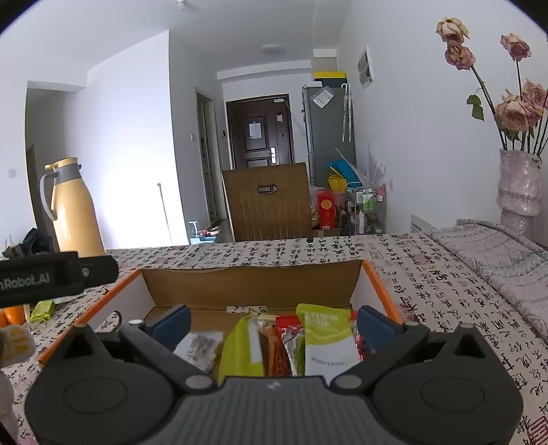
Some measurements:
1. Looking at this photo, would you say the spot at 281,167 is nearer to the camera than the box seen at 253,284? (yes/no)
no
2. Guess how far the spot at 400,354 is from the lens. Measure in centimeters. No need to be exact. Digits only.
7
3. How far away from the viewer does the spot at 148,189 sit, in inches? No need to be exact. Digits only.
103
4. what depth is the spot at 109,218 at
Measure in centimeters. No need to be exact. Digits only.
278
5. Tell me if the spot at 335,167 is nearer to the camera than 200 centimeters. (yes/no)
no
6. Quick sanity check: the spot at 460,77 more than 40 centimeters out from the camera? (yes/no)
yes
